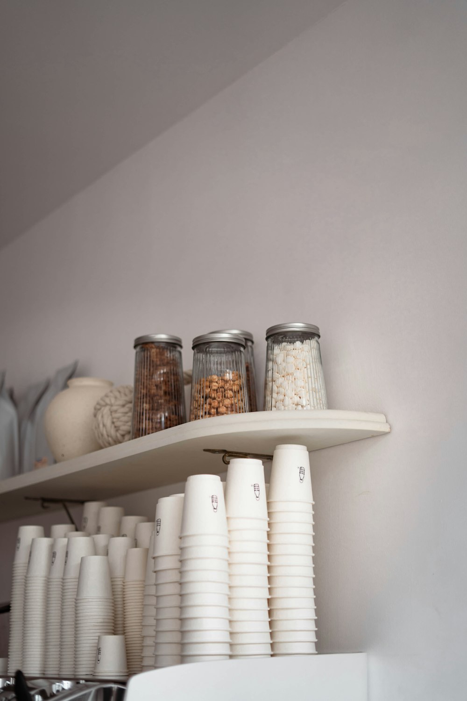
1. Find the distance between the white ceramic vase and the camera.
1: 1.57 m
2: 3.42 m
3: 2.32 m
3
2. Please estimate how far the white ceramic vase at (74, 418) lies from the jar filled with marshmallows at (294, 368).
1: 0.16 m
2: 0.31 m
3: 0.63 m
4: 0.08 m
3
3. Can you estimate how far the jar filled with chickpeas at (218, 376) is from the silver metal jar lid at (292, 329)?
1: 0.09 m
2: 0.05 m
3: 0.16 m
3
4. How far is the glass storage jar at (158, 384) to point (227, 575)?
1: 0.80 m
2: 0.49 m
3: 1.30 m
4: 0.30 m
2
5. Going by depth from the camera, is point (276, 296) the nearer one relative to the jar filled with marshmallows at (294, 368)?
1: Yes
2: No
2
6. Is the white paper cup at (245, 489) in excess of 1.1 m from the lens?
1: No
2: Yes
2
7. What's the spatial distance between point (276, 296) and the white paper cup at (245, 489)?
1: 0.53 m
2: 0.86 m
3: 0.33 m
1
